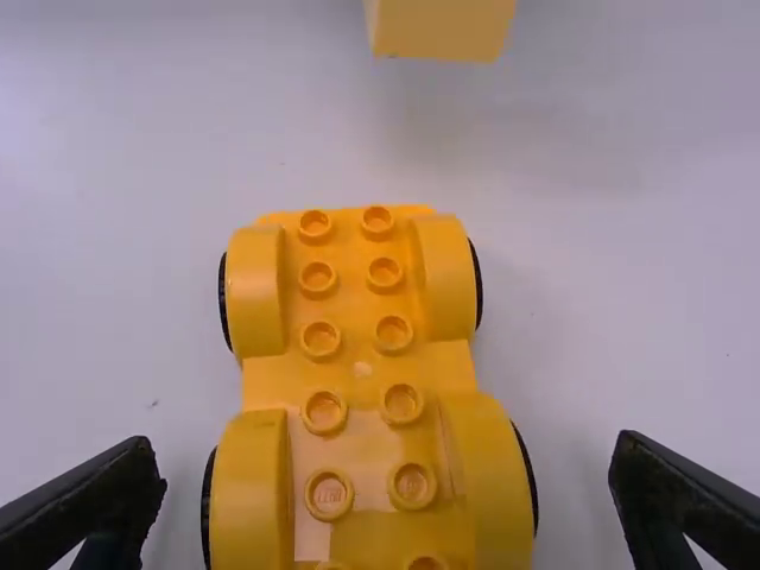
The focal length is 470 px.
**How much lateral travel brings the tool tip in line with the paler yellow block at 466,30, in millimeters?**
19 millimeters to the right.

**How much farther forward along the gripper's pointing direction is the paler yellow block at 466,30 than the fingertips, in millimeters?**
58 millimeters.

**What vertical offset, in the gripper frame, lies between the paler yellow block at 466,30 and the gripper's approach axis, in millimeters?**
81 millimeters up.

